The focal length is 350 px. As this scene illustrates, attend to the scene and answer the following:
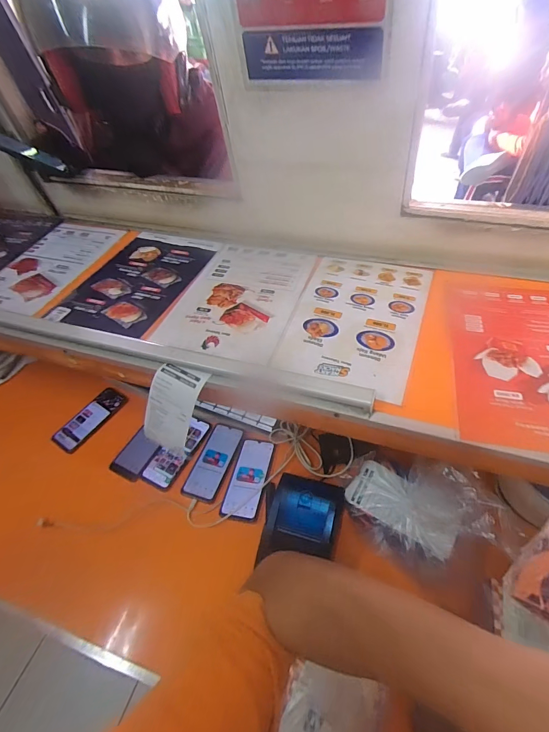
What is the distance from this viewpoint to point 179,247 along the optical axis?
0.751 m

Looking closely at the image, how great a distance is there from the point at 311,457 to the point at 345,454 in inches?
3.02

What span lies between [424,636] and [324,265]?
1.805 feet

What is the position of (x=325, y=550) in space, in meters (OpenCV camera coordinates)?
(0.093, 0.309, 0.612)

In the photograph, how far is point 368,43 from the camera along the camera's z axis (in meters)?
0.413

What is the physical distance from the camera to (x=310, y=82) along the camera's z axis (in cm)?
49.6

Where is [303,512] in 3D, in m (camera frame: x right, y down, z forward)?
(0.057, 0.253, 0.630)

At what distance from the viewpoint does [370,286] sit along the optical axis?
58.3 centimetres

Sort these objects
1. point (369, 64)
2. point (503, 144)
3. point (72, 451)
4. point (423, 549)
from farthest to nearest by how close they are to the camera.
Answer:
point (503, 144), point (72, 451), point (423, 549), point (369, 64)

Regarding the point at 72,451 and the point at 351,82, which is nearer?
the point at 351,82

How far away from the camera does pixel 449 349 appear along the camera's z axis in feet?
1.572

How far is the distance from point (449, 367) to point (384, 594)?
308 millimetres

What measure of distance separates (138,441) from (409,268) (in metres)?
0.718

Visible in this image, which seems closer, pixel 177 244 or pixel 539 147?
pixel 177 244

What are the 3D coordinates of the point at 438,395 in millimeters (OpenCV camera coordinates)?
(218, 37, 439)

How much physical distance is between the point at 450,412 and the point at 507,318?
20.8 cm

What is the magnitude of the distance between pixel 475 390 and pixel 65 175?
0.960 meters

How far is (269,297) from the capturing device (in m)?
0.610

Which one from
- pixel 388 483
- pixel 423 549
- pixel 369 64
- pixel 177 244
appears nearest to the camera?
pixel 369 64

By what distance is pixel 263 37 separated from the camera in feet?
1.511

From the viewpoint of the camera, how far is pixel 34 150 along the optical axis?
0.756m

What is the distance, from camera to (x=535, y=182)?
1.816 m

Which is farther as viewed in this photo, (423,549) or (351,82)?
(423,549)
